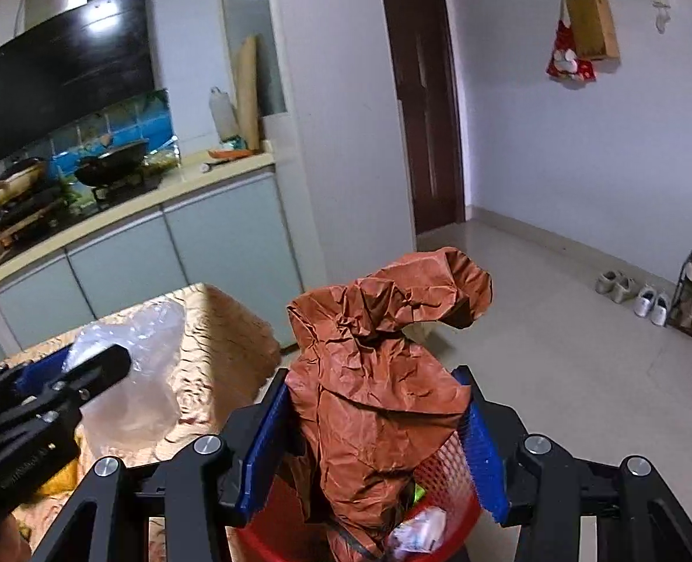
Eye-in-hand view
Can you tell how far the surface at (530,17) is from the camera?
about 129.5 centimetres

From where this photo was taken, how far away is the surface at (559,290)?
about 147.6 centimetres

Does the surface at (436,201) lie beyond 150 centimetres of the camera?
yes

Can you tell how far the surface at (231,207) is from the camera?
about 109.7 centimetres

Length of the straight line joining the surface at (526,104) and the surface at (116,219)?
about 196.7 centimetres

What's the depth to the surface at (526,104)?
about 161.1 centimetres

